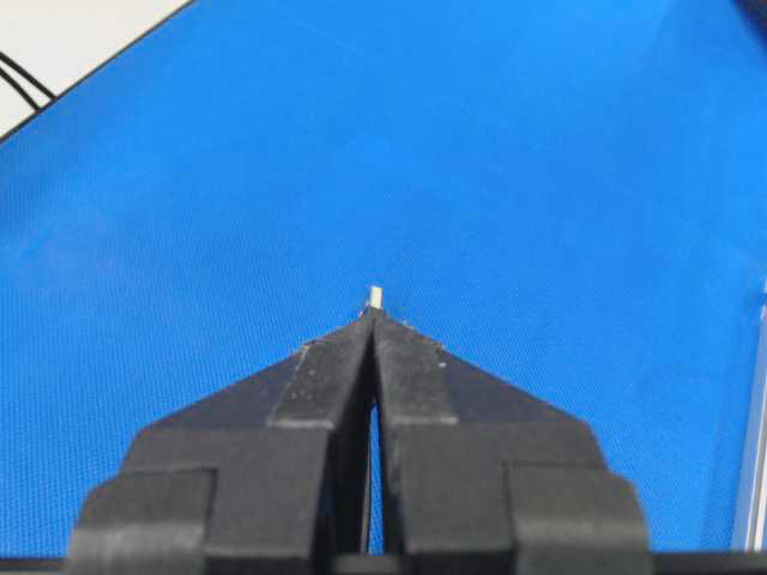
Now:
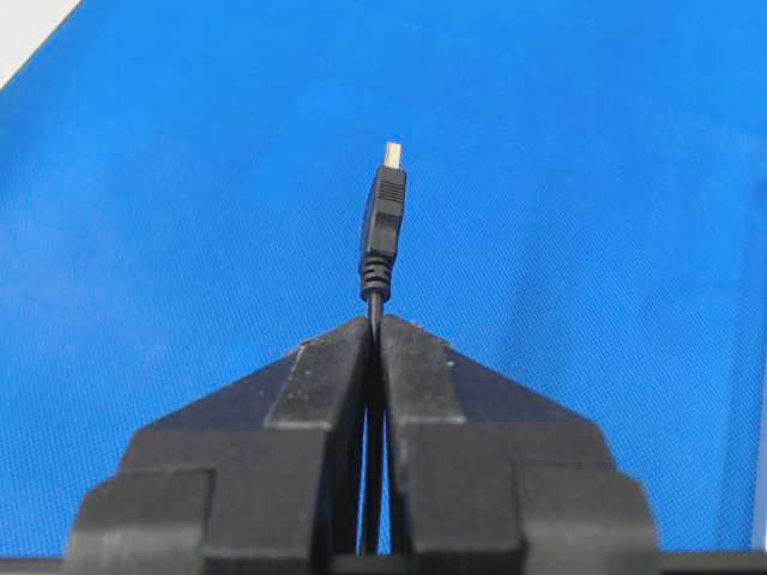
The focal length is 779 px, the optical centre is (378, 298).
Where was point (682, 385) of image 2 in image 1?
[671, 455]
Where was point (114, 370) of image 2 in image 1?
[147, 354]
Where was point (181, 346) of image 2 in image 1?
[214, 343]
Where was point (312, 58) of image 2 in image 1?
[360, 115]
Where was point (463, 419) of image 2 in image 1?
on the gripper
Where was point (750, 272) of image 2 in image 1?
[735, 368]
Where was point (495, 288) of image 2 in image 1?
[509, 341]
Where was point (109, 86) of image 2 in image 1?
[171, 103]
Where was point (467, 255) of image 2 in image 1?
[486, 309]
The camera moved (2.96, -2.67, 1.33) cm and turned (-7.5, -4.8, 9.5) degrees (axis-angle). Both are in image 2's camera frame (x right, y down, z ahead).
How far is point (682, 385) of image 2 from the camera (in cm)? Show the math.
Same point in image 1: (671, 455)
Lens distortion: small
With the camera's turn undone = (671, 455) rotated by (7.5, 4.8, -9.5) degrees = (757, 298)
Disparity in y = 298 - 385 = -87 px
Pixels from centre = 298 - 298 = 0 px
Depth = (focal length * move down - pixels from centre * move ahead) / disparity = (779 * (-2.67) - 0 * 1.33) / (-87) = (-2079.93 - 0) / (-87) = -2079.93 / (-87) = 23.9 cm
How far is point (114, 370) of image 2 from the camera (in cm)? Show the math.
Same point in image 1: (147, 354)
Lens distortion: small
With the camera's turn undone = (147, 354) rotated by (7.5, 4.8, -9.5) degrees = (221, 283)
Disparity in x = 221 - 114 = 107 px
Pixels from centre = 221 - 378 = -157 px
Depth = (focal length * move right - pixels from centre * move ahead) / disparity = (779 * 2.96 - (-157) * 1.33) / 107 = (2305.84 - (-208.81)) / 107 = 2514.65 / 107 = 23.5 cm
